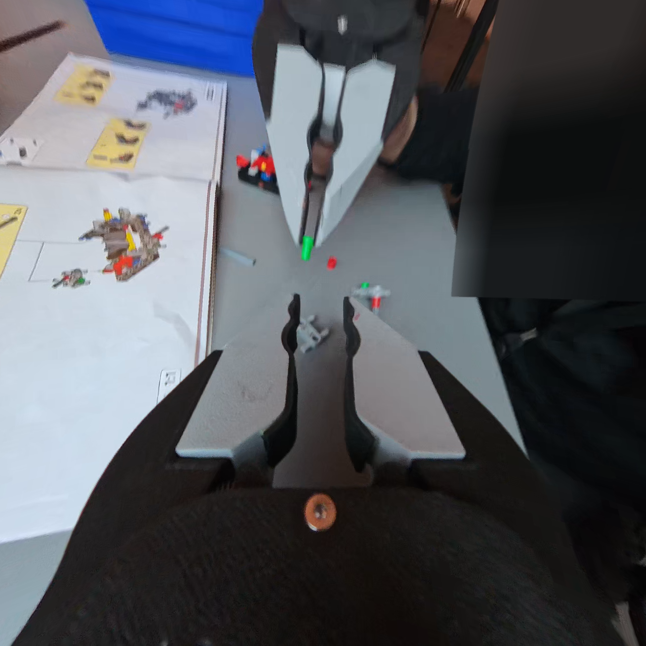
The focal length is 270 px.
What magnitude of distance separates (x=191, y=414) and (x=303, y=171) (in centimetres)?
12.5

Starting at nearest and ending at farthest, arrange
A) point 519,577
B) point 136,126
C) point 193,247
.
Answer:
point 519,577 < point 193,247 < point 136,126

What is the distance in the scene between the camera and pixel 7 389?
0.484 ft

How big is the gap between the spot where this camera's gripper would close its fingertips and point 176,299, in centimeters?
10.9

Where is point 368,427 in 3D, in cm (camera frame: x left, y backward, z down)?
(-1.1, -6.9, 2.7)

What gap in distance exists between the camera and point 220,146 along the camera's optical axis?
306mm

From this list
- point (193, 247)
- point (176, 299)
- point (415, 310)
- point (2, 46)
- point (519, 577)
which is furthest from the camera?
point (2, 46)

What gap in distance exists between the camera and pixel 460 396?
78 millimetres

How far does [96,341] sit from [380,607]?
0.199m

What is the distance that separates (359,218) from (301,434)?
8.75 inches

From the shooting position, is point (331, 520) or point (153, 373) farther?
point (153, 373)

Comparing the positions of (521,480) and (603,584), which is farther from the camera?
(603,584)

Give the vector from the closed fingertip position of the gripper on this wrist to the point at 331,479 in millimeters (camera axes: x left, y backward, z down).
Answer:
(-5, -1, 104)

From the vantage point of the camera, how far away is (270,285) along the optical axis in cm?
22.0

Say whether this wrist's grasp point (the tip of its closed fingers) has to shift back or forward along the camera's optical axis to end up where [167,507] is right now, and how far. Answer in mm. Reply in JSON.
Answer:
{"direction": "back", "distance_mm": 98}

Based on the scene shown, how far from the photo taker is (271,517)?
1.93 inches

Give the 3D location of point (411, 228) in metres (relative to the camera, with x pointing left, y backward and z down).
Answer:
(-0.096, -0.295, -0.103)

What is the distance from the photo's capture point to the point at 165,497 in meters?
0.055

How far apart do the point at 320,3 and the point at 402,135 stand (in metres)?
0.128

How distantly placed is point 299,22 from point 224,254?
0.493 feet

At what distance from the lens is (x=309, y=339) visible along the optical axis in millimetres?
195

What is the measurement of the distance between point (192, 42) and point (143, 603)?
0.595 m

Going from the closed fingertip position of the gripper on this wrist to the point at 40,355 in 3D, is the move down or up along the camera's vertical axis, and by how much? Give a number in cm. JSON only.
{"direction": "down", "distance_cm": 3.4}

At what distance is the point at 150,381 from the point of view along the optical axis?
0.162 m

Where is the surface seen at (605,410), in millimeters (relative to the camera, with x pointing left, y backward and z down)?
(-237, -227, 73)

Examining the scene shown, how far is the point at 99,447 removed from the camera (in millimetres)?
141
